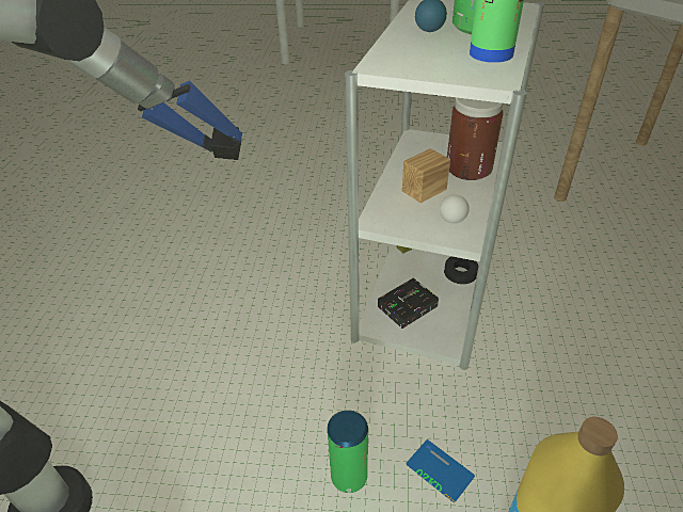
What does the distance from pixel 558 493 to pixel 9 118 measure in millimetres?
1796

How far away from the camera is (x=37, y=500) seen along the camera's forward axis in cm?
68.4

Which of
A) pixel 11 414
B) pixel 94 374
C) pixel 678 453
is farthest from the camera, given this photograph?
pixel 94 374

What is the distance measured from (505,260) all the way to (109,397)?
2.591 feet

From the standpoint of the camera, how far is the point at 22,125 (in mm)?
1622

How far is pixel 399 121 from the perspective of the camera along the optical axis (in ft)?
5.193

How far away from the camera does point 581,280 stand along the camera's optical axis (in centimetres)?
107.1

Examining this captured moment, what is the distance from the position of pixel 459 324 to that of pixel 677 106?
3.810 feet

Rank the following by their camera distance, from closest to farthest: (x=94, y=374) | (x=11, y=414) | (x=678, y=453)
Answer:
(x=11, y=414) → (x=678, y=453) → (x=94, y=374)

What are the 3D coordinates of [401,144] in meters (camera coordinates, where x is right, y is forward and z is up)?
(0.110, 0.985, 0.203)

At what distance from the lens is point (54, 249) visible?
3.885ft

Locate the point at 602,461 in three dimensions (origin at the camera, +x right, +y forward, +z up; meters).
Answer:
(0.238, 0.492, -0.187)

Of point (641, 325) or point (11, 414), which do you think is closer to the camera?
point (11, 414)

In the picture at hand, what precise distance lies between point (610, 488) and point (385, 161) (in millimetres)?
1035

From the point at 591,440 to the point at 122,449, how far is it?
26.24 inches

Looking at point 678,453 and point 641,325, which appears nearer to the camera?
point 678,453

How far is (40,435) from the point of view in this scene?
633 millimetres

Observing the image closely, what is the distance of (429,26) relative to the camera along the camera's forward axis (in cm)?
72.0

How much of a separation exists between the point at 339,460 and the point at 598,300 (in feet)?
2.023

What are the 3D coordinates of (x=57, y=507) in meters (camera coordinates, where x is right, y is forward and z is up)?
(-0.376, 0.715, -0.333)

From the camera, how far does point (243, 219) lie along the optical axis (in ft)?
4.093

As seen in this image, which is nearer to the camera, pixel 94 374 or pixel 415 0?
pixel 415 0

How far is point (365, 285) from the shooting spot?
1075 millimetres
